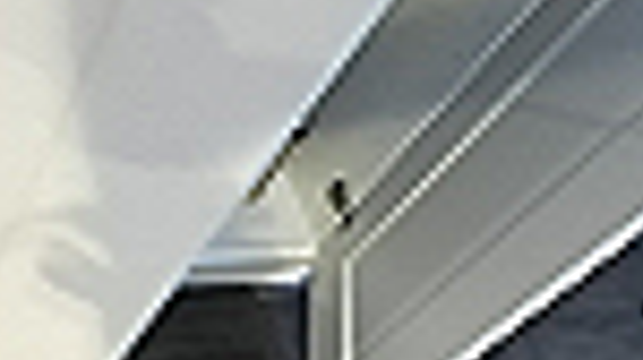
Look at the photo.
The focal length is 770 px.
Prompt: Which one's nearer, point (x=407, y=261) or point (x=578, y=321)?
Response: point (x=407, y=261)

Prompt: Which is farther out, point (x=458, y=141) or point (x=330, y=295)?
Response: point (x=330, y=295)

Prompt: Which is closer to where the photo was taken from, point (x=287, y=278) or point (x=458, y=218)?
Response: point (x=458, y=218)

Prompt: Depth of point (x=492, y=81) from the viewer (cm)? Digits only.
Response: 96.5

